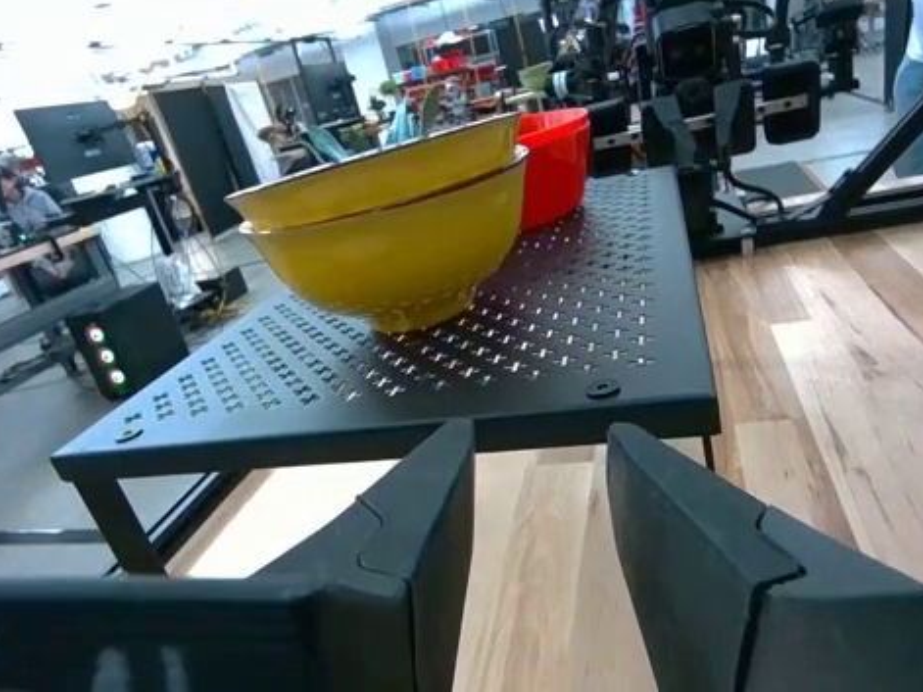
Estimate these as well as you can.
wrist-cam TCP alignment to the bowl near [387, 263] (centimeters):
5.0 to the left, 0.5 up
